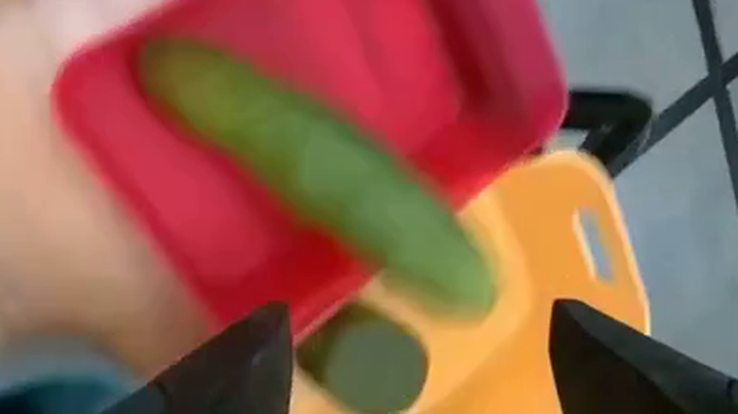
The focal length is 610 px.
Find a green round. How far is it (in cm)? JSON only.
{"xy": [371, 360], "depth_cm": 28.1}
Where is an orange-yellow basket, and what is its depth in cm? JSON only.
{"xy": [511, 375], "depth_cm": 32.4}
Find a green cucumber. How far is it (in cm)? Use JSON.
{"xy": [319, 166], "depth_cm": 21.0}
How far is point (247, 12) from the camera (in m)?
0.26
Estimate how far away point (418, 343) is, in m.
0.30
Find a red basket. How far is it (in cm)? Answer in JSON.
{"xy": [354, 49], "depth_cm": 29.0}
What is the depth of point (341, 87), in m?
0.29
